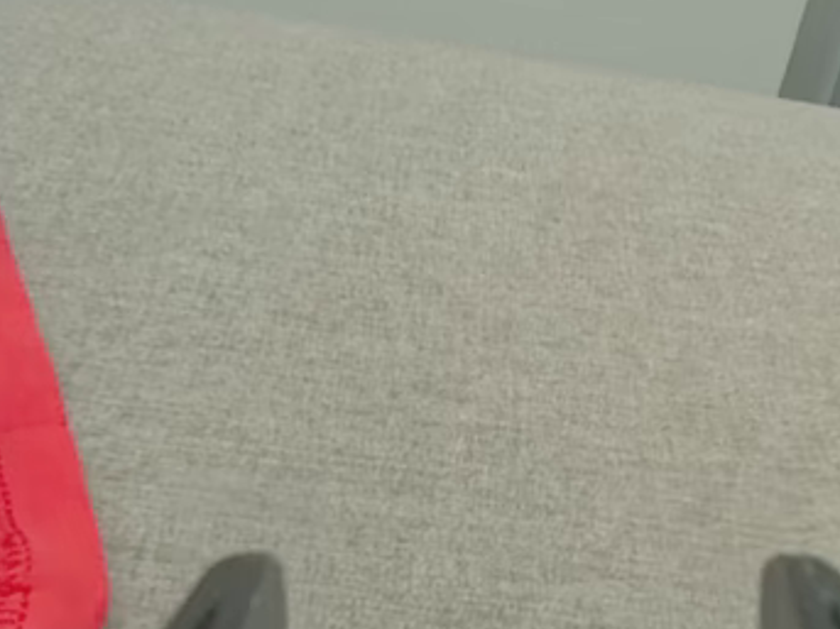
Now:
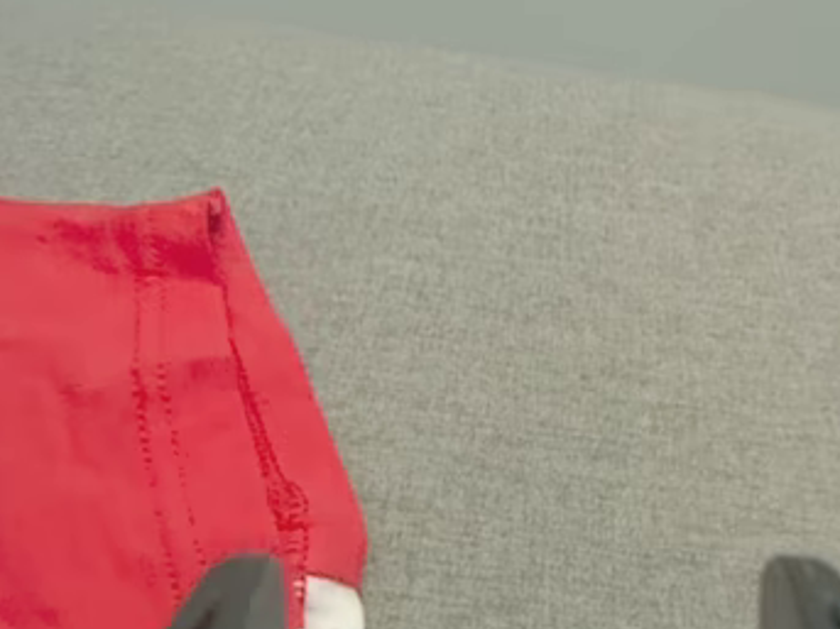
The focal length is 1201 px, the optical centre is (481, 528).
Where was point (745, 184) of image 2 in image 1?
[597, 171]
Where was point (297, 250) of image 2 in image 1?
[74, 246]
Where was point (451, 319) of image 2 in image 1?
[246, 327]
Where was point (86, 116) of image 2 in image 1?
out of view
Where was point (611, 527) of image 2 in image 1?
[408, 575]
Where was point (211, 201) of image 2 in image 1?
out of view
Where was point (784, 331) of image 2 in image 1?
[626, 339]
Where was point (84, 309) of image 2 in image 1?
out of view
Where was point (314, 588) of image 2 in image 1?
out of view
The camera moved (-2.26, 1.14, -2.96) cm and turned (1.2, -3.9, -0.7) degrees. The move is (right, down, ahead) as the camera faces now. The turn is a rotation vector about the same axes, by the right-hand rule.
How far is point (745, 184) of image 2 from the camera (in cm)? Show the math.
In image 1: (597, 171)
Lens distortion: small
Without the rotation = (597, 171) rotated by (-1.2, 3.9, 0.7) degrees = (683, 197)
Parallax in x = 683 − 745 = -62 px
Pixels from centre = 683 − 481 = 202 px
Depth = (focal length × move right − pixels from centre × move ahead) / parallax = (1201 × (-2.26) − 202 × (-2.96)) / (-62) = (-2714.26 − (-597.92)) / (-62) = -2116.34 / (-62) = 34.1 cm
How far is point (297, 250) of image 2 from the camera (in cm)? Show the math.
In image 1: (74, 246)
Lens distortion: small
Without the rotation = (74, 246) rotated by (-1.2, 3.9, 0.7) degrees = (168, 273)
Parallax in x = 168 − 297 = -129 px
Pixels from centre = 168 − 481 = -313 px
Depth = (focal length × move right − pixels from centre × move ahead) / parallax = (1201 × (-2.26) − (-313) × (-2.96)) / (-129) = (-2714.26 − 926.48) / (-129) = -3640.74 / (-129) = 28.2 cm
